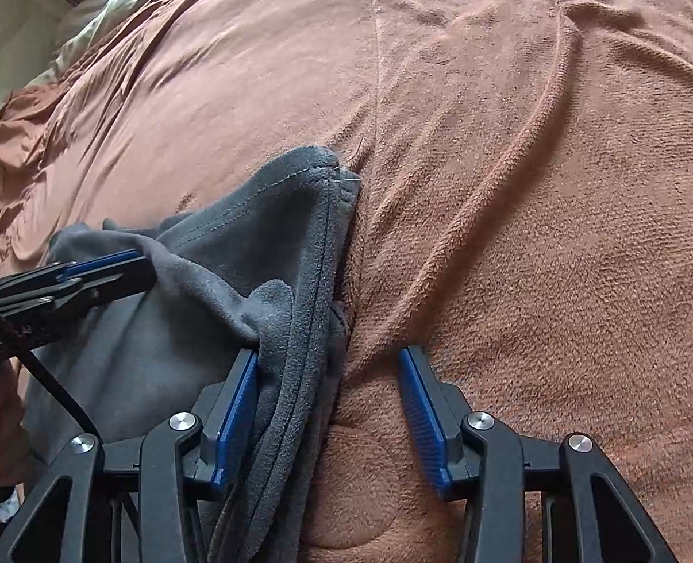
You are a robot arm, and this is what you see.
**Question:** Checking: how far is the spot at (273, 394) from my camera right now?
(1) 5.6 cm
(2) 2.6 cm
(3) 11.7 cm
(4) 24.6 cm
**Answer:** 3

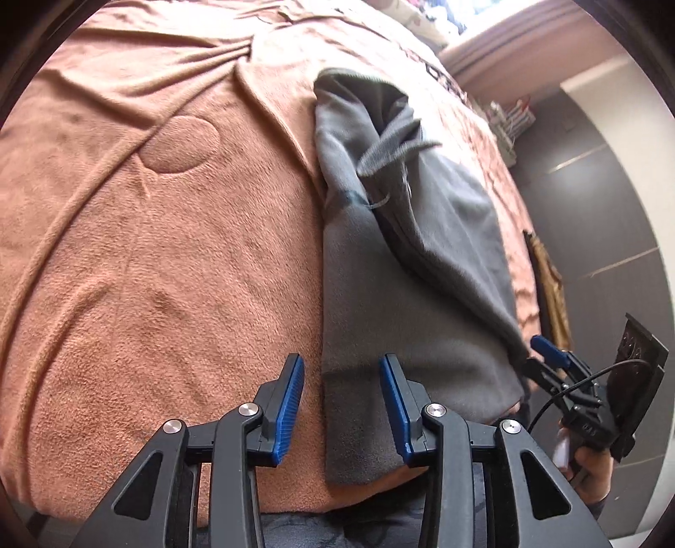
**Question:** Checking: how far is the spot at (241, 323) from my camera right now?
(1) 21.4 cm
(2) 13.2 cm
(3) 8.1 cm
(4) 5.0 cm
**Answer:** 2

